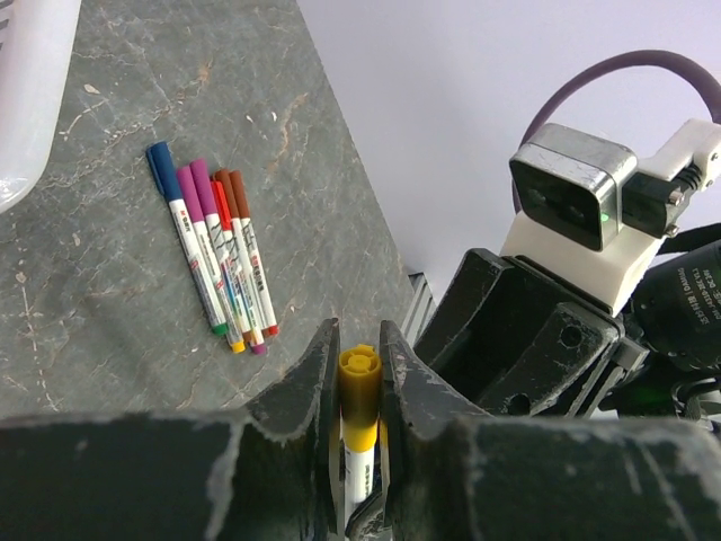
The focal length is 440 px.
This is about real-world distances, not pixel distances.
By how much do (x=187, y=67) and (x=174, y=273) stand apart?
18.0 centimetres

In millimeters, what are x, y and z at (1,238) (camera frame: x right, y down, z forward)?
(-176, -15, 210)

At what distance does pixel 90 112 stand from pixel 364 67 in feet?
1.430

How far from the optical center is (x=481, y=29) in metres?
0.563

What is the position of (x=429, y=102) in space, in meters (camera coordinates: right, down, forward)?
(0.088, -0.237, 0.620)

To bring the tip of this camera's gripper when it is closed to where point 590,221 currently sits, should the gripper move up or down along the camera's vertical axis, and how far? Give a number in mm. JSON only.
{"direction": "up", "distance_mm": 38}

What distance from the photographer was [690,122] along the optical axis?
0.165 m

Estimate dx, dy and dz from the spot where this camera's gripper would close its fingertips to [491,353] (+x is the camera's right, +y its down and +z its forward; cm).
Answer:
(5.7, 1.8, 4.5)

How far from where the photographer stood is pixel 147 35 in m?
0.324

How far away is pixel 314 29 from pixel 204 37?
0.913ft

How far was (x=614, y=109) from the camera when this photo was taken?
560 millimetres

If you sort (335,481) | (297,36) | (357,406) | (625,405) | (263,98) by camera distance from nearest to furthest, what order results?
1. (335,481)
2. (357,406)
3. (625,405)
4. (263,98)
5. (297,36)

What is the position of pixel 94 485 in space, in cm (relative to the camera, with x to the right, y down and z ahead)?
(-2.0, 1.5, 3.1)

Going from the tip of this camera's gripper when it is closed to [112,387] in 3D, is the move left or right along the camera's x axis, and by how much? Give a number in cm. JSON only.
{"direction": "left", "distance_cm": 13.9}

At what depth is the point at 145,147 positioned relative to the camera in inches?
11.81

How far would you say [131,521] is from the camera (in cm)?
3.0

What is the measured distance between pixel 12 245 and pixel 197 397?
0.452 feet

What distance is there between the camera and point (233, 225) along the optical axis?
35.0cm

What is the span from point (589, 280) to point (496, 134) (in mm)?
483

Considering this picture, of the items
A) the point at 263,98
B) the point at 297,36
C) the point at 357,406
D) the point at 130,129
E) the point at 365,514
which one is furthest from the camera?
the point at 297,36

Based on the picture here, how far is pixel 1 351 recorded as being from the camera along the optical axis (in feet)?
0.653

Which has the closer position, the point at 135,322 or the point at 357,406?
the point at 357,406

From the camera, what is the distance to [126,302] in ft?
0.856

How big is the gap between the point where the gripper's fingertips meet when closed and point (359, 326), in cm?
37.5

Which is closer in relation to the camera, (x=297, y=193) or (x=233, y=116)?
(x=233, y=116)

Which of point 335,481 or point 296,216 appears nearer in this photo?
point 335,481

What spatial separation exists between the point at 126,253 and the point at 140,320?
4.2 cm
